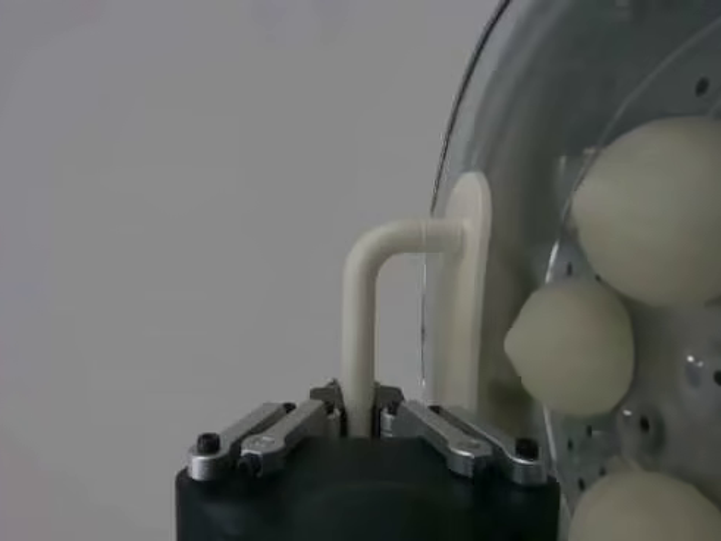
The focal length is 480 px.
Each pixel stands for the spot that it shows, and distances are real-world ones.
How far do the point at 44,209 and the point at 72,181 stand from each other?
1.66 inches

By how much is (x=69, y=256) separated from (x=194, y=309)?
14.1 centimetres

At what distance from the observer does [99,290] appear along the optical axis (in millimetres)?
500

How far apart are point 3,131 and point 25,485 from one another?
0.391 meters

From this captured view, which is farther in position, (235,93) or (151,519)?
(151,519)

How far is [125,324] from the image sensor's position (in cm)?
50.9

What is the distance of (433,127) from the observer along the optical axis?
19.86 inches

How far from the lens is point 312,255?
51.5 centimetres

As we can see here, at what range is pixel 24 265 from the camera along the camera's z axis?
0.489m

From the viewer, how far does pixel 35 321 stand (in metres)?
0.500

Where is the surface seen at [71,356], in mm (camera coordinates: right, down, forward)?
(-316, 94, 508)

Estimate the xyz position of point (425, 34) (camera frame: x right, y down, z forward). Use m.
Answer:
(0.064, -0.237, 0.489)

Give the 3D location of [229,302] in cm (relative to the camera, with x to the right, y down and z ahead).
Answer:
(-14.2, 3.4, 51.5)

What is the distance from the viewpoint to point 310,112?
0.490 meters

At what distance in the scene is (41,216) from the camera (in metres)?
0.483

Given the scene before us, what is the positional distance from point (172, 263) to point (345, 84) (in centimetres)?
25.9

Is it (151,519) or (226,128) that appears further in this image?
(151,519)

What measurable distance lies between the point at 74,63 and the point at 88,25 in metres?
0.040

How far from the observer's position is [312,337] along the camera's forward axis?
530mm

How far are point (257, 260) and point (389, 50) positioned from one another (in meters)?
0.253
